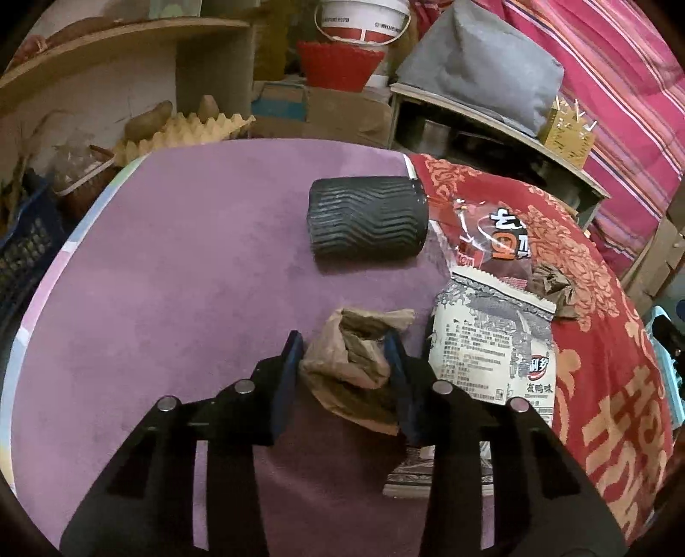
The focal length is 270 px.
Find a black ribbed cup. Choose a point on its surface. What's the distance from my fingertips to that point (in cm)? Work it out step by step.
Where the fingertips would meet: pixel (342, 342), depth ~ 13.1 cm
Black ribbed cup: pixel (369, 217), depth ~ 15.3 cm
Forward = object depth - fingertip depth = 15.3 - 13.1 = 2.2 cm
Right of the fingertips ~ 1.6 cm
Down from the fingertips ~ -6.7 cm
Total distance = sqrt(forward**2 + right**2 + down**2) = sqrt(2.2**2 + 1.6**2 + (-6.7)**2) = 7.2 cm
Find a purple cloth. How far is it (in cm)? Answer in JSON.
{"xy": [189, 283], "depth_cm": 14.9}
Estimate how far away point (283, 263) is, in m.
0.17
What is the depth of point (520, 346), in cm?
11.6
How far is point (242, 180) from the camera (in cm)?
23.4
